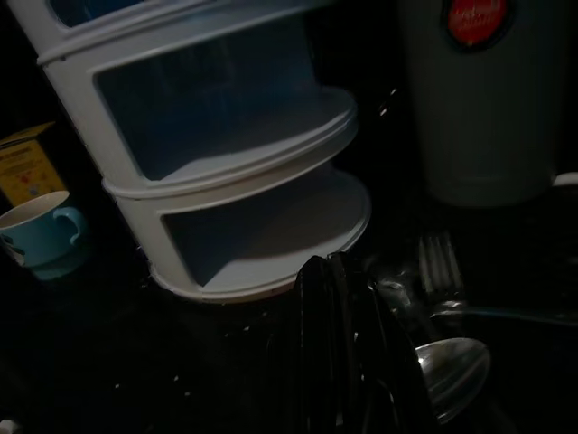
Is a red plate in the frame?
no
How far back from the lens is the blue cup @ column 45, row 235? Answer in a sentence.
It's roughly 388 millimeters from the lens.
